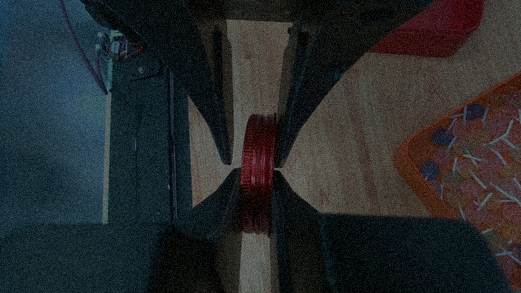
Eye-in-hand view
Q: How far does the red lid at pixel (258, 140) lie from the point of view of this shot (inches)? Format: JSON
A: {"estimate_in": 4.9}
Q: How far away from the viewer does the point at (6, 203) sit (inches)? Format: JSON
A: {"estimate_in": 19.9}
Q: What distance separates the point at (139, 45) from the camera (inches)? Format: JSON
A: {"estimate_in": 19.9}
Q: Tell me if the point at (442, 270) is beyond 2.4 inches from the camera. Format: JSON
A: {"estimate": false}
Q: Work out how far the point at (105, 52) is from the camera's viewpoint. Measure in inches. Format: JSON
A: {"estimate_in": 20.6}
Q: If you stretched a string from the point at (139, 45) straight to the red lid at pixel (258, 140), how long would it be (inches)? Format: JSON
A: {"estimate_in": 19.0}
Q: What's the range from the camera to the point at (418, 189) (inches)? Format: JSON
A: {"estimate_in": 13.3}
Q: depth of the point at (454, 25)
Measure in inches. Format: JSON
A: {"estimate_in": 15.3}
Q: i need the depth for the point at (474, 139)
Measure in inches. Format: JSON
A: {"estimate_in": 13.6}
